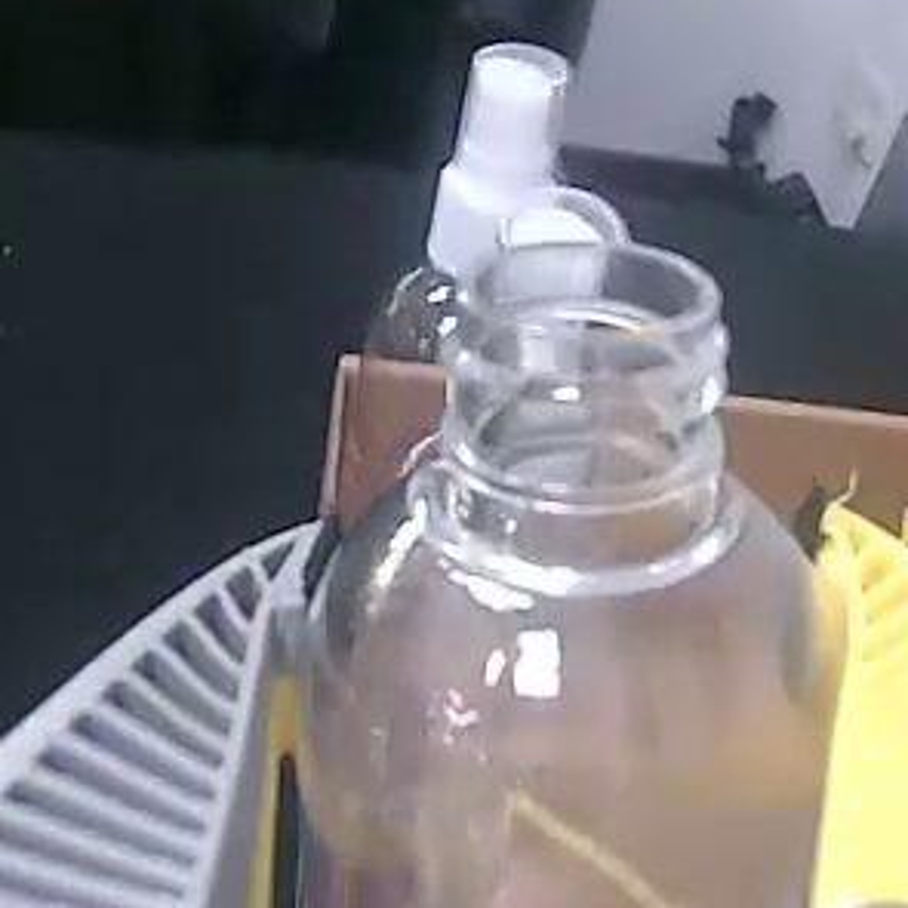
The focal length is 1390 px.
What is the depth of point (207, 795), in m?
0.093
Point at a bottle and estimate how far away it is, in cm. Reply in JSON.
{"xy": [570, 684], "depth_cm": 10.2}
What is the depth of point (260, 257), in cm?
45.1
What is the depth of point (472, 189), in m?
0.246
